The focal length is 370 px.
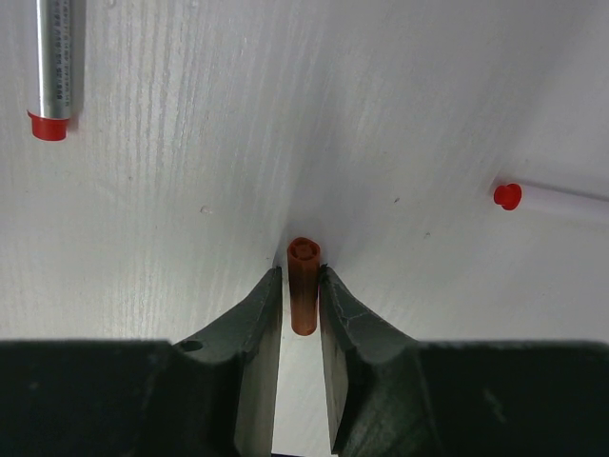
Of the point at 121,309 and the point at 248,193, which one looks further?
the point at 121,309

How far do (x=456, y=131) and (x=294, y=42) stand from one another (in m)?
0.06

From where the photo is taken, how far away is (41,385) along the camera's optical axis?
3.2cm

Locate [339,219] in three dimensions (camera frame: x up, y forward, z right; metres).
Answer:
(0.004, 0.138, 0.013)

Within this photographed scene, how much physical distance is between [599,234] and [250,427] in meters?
0.15

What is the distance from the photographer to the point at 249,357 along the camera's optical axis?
6.4 cm

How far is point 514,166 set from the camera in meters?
0.13

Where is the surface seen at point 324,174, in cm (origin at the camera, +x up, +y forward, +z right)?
(1.9, 12.9, 0.7)

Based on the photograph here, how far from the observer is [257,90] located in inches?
4.49

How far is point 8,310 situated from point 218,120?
0.399 feet

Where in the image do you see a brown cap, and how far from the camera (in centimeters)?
[304, 255], 13.9 centimeters

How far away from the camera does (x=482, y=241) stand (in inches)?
5.76

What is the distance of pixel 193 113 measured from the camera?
0.12 m

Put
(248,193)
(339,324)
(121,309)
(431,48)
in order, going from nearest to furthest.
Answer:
1. (339,324)
2. (431,48)
3. (248,193)
4. (121,309)

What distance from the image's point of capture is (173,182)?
0.418ft

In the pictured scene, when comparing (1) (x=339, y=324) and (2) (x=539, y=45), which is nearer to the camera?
(1) (x=339, y=324)

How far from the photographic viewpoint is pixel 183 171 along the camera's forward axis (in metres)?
0.13

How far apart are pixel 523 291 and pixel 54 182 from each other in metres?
0.19
